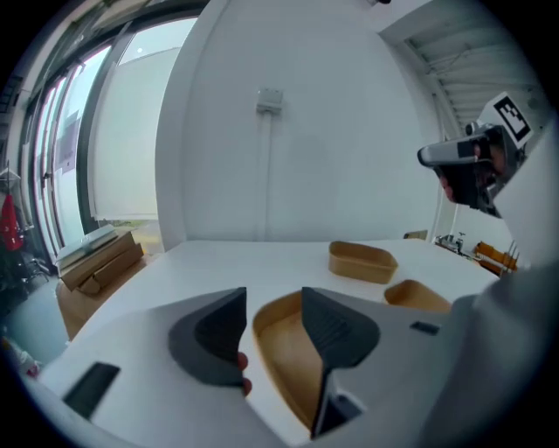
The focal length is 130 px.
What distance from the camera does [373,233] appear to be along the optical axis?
63.6 cm

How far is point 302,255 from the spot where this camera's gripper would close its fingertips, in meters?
0.273

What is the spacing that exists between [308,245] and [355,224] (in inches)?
12.02

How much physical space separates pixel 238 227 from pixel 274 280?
25.4 cm

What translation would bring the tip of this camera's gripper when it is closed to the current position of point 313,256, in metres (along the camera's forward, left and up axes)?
(0.259, -0.094, -0.043)

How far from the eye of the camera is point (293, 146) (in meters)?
0.429

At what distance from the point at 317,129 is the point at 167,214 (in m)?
0.618

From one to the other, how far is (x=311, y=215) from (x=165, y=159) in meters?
0.550

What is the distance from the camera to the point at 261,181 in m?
0.433

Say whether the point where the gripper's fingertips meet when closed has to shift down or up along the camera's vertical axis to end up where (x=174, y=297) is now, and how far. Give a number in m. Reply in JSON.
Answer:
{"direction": "down", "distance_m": 0.081}

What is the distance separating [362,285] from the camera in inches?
9.74

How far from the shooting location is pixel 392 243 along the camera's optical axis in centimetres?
47.3

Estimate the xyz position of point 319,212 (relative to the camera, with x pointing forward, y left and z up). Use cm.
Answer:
(51.8, -16.6, 4.7)

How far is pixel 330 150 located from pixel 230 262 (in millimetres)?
534

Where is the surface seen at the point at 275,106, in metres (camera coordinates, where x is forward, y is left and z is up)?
(0.349, 0.009, 0.388)

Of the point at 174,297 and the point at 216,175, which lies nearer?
the point at 174,297

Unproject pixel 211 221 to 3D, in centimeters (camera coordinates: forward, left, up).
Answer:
(42.6, 22.9, 0.7)

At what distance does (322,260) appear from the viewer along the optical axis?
1.156ft

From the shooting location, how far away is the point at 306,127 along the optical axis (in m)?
0.418

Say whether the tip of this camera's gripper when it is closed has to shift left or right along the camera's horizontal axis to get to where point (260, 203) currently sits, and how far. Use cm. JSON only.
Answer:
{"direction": "left", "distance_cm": 6.9}

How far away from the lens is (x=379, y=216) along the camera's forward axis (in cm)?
62.1

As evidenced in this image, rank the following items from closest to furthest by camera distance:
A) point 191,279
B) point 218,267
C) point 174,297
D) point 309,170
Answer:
point 174,297
point 191,279
point 218,267
point 309,170

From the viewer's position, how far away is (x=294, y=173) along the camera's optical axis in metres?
0.456

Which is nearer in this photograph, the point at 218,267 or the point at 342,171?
the point at 218,267

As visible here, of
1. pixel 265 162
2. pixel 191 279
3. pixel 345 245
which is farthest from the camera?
pixel 265 162

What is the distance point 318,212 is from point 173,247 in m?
0.563

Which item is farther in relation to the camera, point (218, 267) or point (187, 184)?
point (187, 184)
